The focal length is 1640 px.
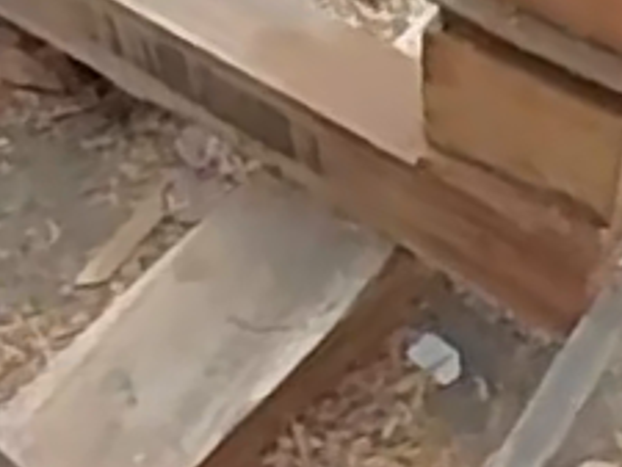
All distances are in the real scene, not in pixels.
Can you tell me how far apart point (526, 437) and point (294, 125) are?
0.221 meters

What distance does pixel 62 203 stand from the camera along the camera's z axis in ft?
3.589

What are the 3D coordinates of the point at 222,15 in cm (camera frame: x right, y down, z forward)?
(-5.0, -12.3, 92.9)

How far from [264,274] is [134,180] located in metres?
0.157

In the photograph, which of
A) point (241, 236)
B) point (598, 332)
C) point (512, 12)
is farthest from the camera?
point (241, 236)

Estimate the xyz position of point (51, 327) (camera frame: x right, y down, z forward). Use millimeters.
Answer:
(-165, 60, 1052)

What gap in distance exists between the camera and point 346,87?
908 mm

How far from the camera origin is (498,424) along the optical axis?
98.7 cm

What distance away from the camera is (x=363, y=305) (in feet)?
3.296

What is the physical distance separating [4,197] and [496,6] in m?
0.478

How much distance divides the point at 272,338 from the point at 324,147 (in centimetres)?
11.5

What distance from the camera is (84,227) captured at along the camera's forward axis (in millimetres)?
1083

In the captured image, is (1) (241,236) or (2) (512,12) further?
(1) (241,236)

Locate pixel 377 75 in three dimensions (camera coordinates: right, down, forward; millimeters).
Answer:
(37, -88, 914)

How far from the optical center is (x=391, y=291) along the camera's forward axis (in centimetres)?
102.2

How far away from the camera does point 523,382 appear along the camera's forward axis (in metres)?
1.011

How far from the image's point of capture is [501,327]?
39.88 inches

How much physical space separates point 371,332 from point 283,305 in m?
0.075

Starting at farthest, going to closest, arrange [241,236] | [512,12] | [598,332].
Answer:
1. [241,236]
2. [598,332]
3. [512,12]

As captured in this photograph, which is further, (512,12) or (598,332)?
(598,332)

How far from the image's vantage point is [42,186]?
110.2 cm

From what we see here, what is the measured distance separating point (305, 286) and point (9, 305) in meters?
0.210
